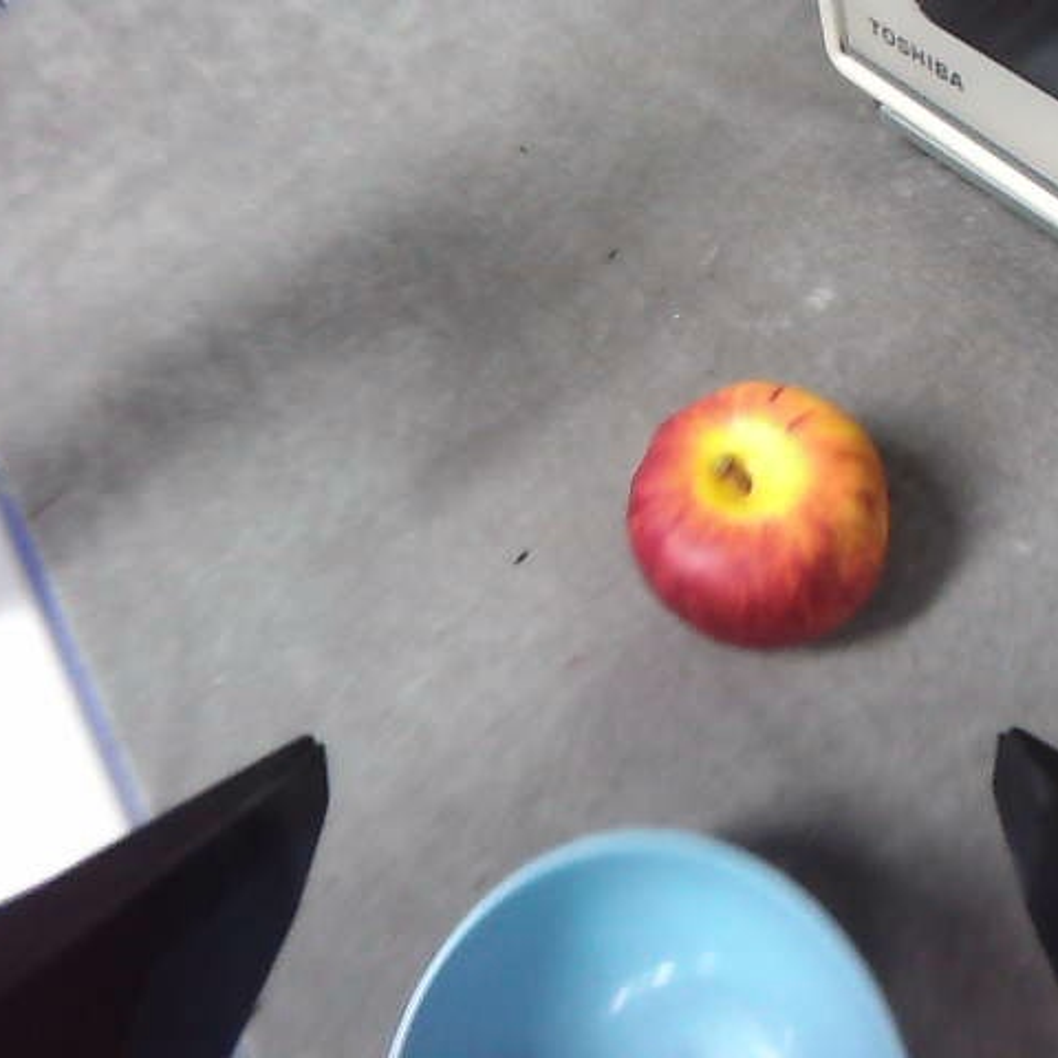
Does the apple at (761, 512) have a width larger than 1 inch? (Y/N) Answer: Y
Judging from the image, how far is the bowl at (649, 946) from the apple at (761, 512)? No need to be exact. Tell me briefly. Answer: The estimated distance from the apple at (761, 512) to the bowl at (649, 946) is 5 inches.
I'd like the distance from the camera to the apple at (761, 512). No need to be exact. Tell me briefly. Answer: From the lens, the apple at (761, 512) is about 10 inches away.
